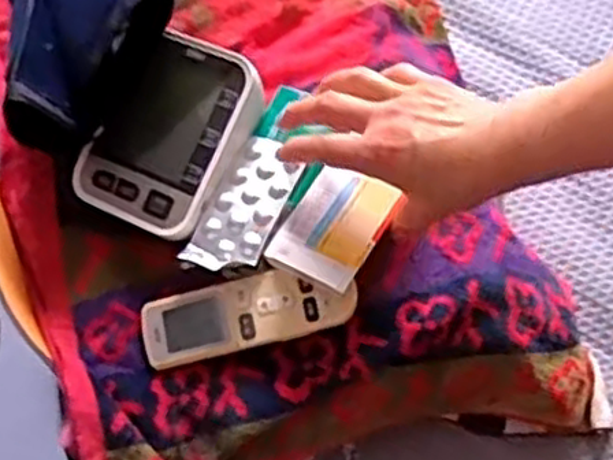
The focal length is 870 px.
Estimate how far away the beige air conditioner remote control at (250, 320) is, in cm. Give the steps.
Edge pixels: (142, 338), (356, 286)
Physical span across the line of sight ≈ 16.0 cm
Apparent span = √((356 - 142)² + (338 - 286)²) = 220 px
Distance from the camera = focal length · physical span / apparent span = 870 · 16.0 / 220 = 63.3 cm
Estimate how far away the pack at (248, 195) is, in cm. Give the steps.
Edge pixels: (281, 143), (209, 270)
Physical span across the line of sight ≈ 10.7 cm
Apparent span = √((281 - 209)² + (270 - 143)²) = 146 px
Distance from the camera = focal length · physical span / apparent span = 870 · 10.7 / 146 = 63.8 cm
